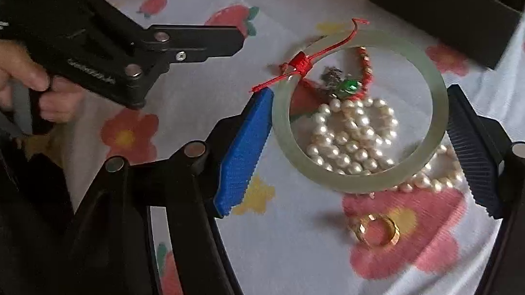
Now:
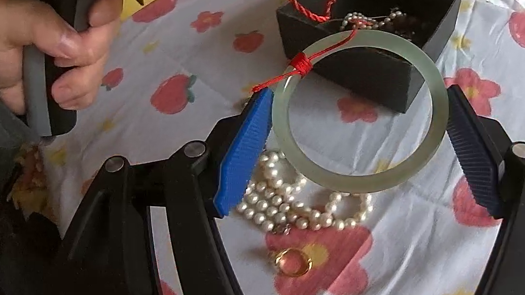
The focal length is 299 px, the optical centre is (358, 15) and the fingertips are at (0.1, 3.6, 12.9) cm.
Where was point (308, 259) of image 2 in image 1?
[394, 226]
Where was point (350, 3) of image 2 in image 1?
out of view
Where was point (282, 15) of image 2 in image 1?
out of view
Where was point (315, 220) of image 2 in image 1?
[405, 180]
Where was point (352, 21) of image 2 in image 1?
out of view
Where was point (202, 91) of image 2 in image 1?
[266, 24]
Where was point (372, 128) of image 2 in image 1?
[463, 82]
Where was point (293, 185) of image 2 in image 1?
[382, 137]
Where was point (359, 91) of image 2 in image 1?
[447, 41]
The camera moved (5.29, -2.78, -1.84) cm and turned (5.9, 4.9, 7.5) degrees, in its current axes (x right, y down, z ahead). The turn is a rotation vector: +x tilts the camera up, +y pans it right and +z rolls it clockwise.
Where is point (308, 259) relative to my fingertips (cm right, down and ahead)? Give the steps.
Match in image 1: (394, 226)
Lens distortion: too large to triangulate
Depth ≈ 13.1 cm
Right of the camera ≈ -3.0 cm
Down from the camera ≈ 14.5 cm
Offset = (right, down, depth) − fingertips = (-3.0, 14.5, 13.1) − (0.1, 3.6, 12.9) = (-3.1, 10.9, 0.2) cm
Is that point where the fingertips would close? no
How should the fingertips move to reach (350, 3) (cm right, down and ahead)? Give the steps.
Match in image 1: out of view, so can't triangulate
Depth ≈ 33.5 cm
Right of the camera = (x − centre x) × depth ÷ focal length = (350 − 358) × 33.5 ÷ 299 = -0.9 cm
Down from the camera = (y − centre y) × depth ÷ focal length = (3 − 15) × 33.5 ÷ 299 = -1.3 cm
Offset = (right, down, depth) − fingertips = (-0.9, -1.3, 33.5) − (0.1, 3.6, 12.9) = (-1.0, -4.9, 20.6) cm
Is that point where the fingertips would close? no
